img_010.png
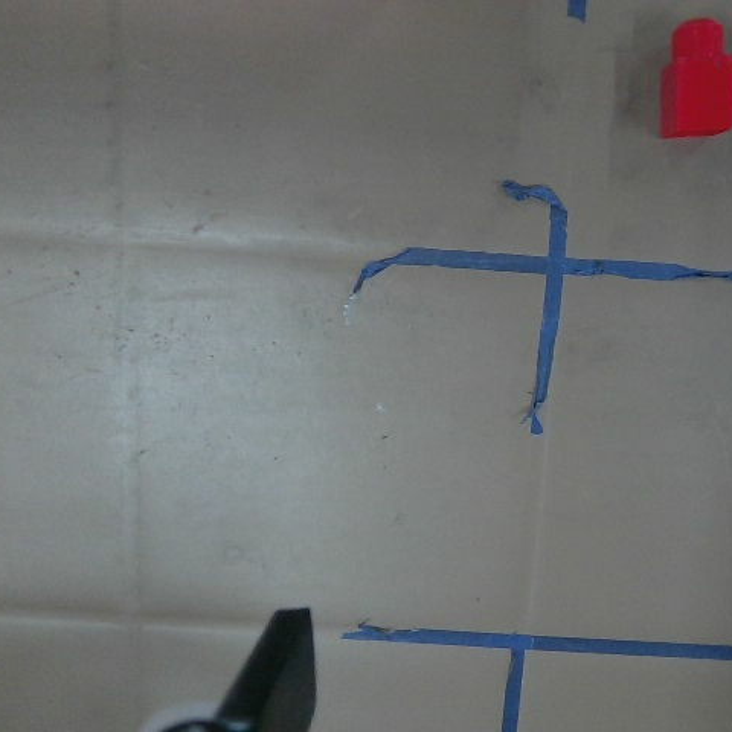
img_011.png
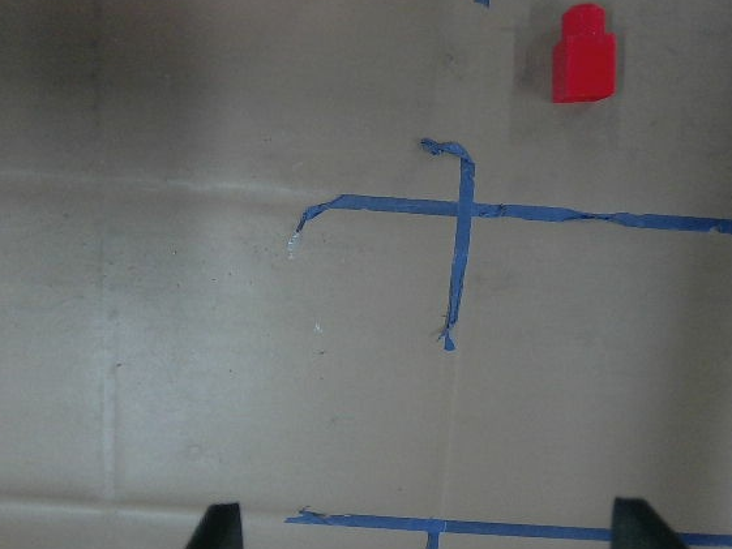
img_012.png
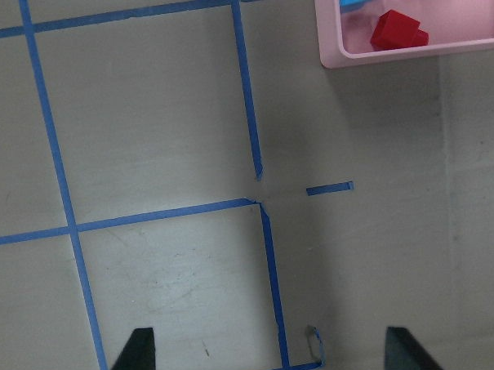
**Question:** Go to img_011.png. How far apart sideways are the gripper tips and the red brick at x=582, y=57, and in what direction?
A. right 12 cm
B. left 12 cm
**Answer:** A.

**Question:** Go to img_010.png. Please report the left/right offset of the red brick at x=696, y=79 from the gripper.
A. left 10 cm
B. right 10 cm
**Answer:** B.

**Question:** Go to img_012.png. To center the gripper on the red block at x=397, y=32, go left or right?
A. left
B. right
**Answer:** B.

